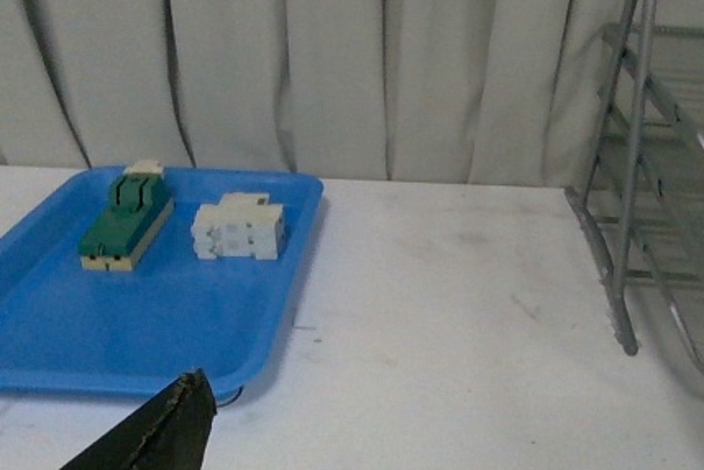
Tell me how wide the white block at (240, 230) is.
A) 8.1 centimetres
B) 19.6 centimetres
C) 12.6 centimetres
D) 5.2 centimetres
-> A) 8.1 centimetres
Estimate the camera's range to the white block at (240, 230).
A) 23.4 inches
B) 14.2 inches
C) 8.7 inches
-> A) 23.4 inches
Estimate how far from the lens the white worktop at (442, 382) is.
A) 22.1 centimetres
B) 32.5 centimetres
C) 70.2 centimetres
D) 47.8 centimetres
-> D) 47.8 centimetres
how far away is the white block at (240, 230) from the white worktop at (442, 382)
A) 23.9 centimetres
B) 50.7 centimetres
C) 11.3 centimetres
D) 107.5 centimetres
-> A) 23.9 centimetres
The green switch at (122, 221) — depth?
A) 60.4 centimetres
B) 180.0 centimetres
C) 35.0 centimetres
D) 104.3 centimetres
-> A) 60.4 centimetres
